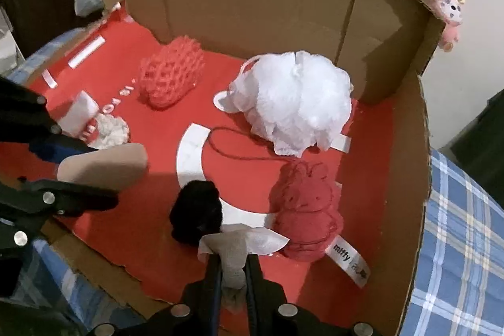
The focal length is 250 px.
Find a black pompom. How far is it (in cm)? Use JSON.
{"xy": [196, 212], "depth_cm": 14.2}
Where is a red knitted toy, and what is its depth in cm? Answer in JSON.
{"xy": [168, 74], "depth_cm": 18.2}
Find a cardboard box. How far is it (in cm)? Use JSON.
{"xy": [245, 4], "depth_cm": 19.1}
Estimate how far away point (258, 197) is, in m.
0.179
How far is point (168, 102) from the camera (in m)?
0.207
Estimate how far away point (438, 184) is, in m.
0.186
